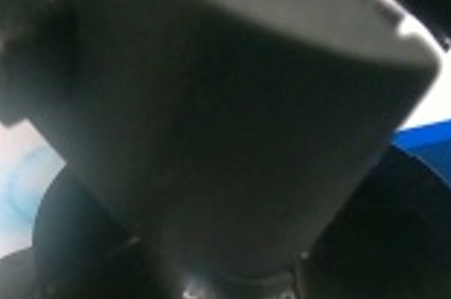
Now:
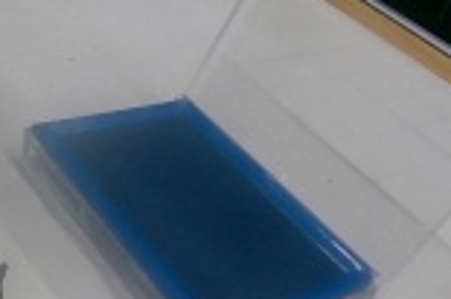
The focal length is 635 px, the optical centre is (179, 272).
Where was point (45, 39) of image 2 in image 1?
hidden
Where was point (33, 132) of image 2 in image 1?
hidden
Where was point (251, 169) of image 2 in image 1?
out of view
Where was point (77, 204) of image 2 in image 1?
hidden
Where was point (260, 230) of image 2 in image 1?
out of view
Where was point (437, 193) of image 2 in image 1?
out of view
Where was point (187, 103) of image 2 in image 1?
out of view
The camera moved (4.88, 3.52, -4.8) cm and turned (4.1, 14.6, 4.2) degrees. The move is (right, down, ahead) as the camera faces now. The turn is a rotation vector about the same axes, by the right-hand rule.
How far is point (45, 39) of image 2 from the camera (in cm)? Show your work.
Match in image 1: hidden, so can't triangulate
Depth ≈ 35.7 cm
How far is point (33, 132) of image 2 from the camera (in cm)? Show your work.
Match in image 1: hidden, so can't triangulate
Depth ≈ 26.7 cm
